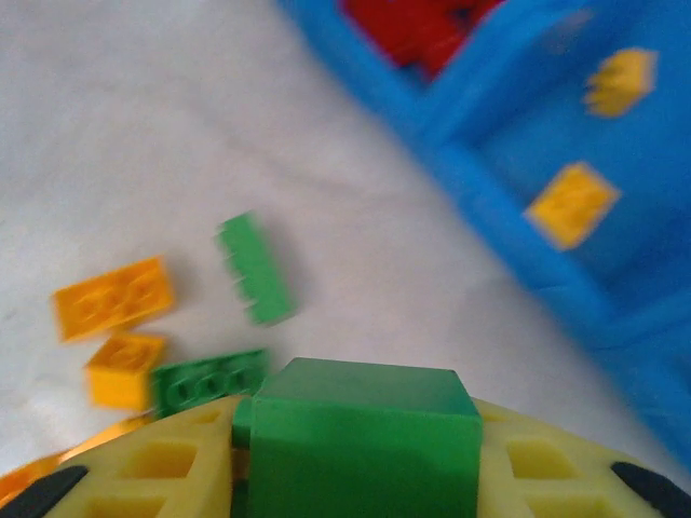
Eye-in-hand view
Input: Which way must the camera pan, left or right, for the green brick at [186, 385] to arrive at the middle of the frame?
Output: Left.
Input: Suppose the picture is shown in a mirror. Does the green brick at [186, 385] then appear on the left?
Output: No.
